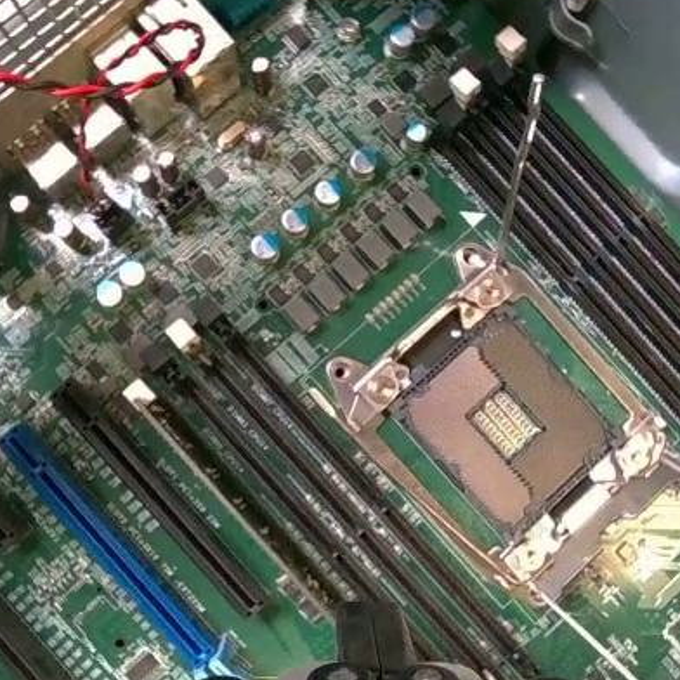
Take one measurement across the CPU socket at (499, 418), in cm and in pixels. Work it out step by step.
Real size ≈ 8.4 cm
Edge pixels: (414, 330), (605, 528)
Size in pixels = √((605 − 414)² + (528 − 330)²) = 275 px
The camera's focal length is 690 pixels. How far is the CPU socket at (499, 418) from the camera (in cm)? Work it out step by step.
Distance from the camera = focal length × real size ÷ size in pixels = 690 × 8.4 ÷ 275 = 21.1 cm
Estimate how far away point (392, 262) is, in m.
0.22
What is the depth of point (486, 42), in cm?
22.8
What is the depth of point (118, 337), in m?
0.21
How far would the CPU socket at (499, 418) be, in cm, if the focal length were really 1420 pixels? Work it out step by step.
Distance from the camera = focal length × real size ÷ size in pixels = 1420 × 8.4 ÷ 275 = 43.4 cm
